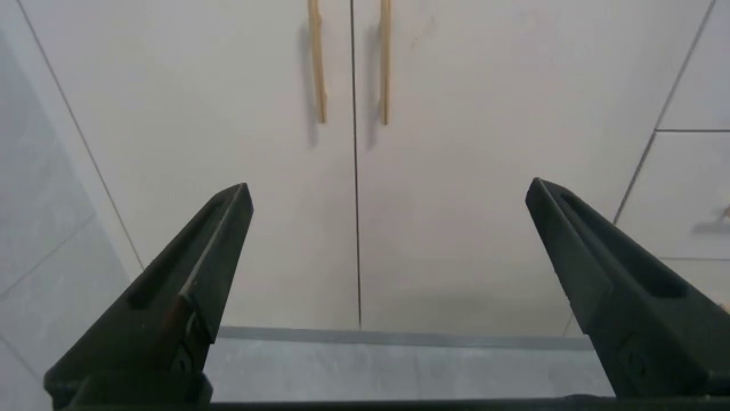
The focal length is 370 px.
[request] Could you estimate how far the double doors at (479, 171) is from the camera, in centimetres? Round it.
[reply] approx. 54 cm
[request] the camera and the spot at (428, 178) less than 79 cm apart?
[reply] yep
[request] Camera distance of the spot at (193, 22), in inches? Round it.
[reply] approx. 17 in
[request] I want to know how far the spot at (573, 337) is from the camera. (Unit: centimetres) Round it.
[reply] approx. 73 cm
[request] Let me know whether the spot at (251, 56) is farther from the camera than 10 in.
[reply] yep
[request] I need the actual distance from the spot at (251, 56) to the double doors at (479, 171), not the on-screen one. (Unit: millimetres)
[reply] approx. 346 mm
